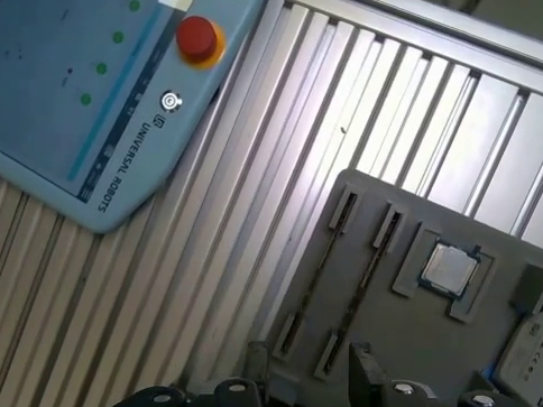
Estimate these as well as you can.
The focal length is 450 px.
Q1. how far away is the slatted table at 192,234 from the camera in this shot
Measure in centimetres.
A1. Roughly 37.6 centimetres.

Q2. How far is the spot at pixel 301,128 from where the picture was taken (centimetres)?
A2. Roughly 36.3 centimetres.

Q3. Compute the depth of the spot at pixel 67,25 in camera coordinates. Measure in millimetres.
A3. Roughly 356 millimetres.

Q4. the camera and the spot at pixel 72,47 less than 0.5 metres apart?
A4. Yes.

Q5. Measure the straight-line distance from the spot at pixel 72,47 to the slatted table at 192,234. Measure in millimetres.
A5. Roughly 176 millimetres.

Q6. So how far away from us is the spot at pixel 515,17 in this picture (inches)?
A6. Roughly 13.7 inches.

